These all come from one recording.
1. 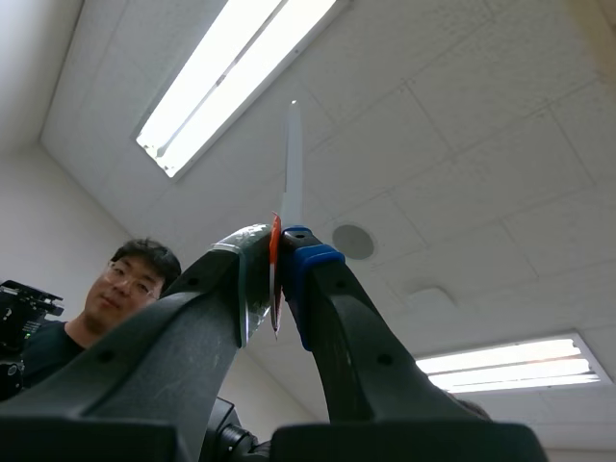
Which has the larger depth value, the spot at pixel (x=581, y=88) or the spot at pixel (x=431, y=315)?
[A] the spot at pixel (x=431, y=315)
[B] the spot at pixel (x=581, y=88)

A

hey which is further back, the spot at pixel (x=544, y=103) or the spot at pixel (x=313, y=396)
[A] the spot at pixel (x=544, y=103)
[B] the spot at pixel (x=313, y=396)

B

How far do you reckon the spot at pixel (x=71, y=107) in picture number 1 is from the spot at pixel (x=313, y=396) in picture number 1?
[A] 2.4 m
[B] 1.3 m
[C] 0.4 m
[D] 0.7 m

A

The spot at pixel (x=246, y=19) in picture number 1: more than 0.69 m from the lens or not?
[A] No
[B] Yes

B

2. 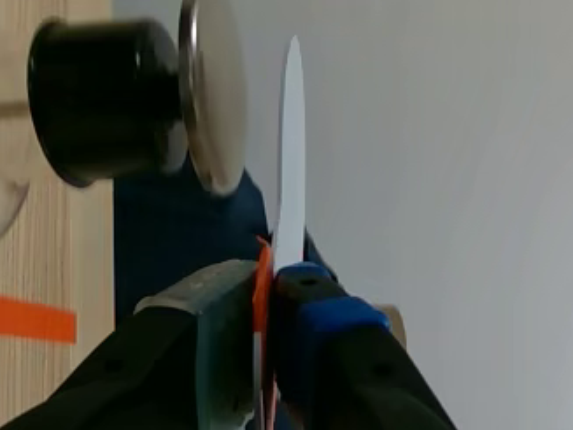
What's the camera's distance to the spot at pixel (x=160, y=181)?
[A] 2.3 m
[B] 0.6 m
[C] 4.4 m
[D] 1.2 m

B

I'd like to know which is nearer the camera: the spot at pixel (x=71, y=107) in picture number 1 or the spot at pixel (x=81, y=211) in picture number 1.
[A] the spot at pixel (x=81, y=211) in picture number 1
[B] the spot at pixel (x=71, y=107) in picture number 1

B

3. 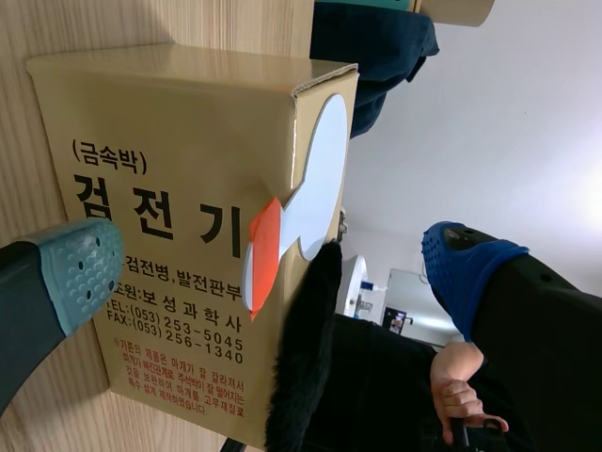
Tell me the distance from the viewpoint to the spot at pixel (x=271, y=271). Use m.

0.1 m.

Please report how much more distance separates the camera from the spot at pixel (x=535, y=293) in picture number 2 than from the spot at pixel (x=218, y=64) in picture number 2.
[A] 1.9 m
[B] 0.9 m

B

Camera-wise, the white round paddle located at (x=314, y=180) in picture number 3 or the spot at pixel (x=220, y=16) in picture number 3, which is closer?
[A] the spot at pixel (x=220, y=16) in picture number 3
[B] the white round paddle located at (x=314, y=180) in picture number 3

B

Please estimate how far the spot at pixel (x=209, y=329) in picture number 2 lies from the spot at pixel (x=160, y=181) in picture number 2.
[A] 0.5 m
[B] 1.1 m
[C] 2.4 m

A

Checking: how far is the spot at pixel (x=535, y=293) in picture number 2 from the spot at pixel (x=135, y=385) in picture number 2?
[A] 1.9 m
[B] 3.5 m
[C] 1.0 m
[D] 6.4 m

C

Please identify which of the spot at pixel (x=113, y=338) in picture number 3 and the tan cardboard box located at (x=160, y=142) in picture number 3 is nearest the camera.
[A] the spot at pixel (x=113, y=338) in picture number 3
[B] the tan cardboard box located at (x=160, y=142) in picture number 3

B

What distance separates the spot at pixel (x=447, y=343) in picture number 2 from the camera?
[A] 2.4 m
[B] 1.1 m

B

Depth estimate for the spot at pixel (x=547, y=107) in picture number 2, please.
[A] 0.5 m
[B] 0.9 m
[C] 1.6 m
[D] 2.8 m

B

